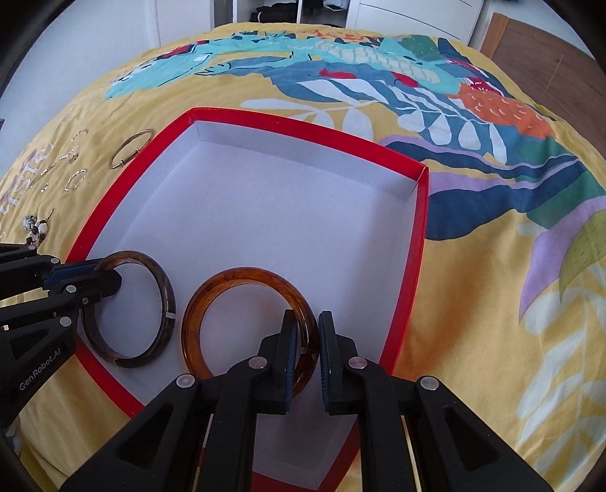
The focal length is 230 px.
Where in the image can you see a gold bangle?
(129,150)

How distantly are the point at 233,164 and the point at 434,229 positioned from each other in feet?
0.556

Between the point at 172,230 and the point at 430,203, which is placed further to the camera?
the point at 430,203

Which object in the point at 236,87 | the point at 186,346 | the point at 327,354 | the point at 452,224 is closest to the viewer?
the point at 327,354

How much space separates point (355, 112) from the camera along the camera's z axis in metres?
0.223

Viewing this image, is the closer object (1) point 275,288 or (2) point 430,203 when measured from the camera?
(1) point 275,288

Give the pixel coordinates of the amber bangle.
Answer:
(242, 280)

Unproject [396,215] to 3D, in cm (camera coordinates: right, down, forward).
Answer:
(6.4, -3.1, 16.1)

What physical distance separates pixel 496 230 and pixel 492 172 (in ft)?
0.349

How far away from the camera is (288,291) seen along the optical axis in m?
0.122

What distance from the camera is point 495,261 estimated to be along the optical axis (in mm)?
126

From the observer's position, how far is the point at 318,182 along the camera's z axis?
0.172 meters

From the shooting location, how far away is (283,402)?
61mm

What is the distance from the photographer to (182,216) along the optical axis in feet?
0.501

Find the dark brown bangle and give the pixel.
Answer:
(163, 295)

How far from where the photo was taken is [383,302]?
0.130 m

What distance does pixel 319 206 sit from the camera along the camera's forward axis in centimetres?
16.3

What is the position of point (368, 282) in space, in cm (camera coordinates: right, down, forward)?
(3.6, 1.5, 13.8)

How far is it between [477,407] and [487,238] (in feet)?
0.423

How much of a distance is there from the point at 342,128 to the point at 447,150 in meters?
0.120
